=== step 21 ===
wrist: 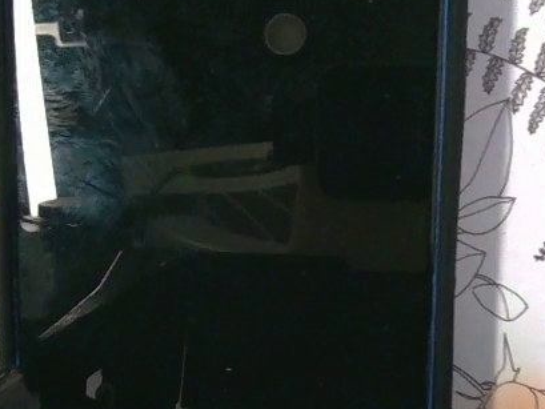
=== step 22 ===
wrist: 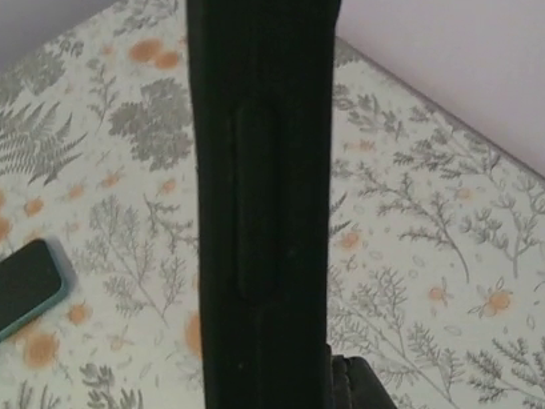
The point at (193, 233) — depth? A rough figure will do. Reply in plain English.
Relative to the camera, the point at (193, 233) sits at a depth of 485 mm.
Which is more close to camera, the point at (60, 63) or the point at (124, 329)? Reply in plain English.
Comparing how far the point at (60, 63) and the point at (124, 329) are from the camera, the nearer is the point at (124, 329).
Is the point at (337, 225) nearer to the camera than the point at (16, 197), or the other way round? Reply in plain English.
Between the point at (337, 225) and the point at (16, 197), the nearer to the camera turns out to be the point at (337, 225).
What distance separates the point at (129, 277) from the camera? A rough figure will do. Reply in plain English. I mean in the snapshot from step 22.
The z-distance from the camera to the point at (129, 277) is 475 mm.
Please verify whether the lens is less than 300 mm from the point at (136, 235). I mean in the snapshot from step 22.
no
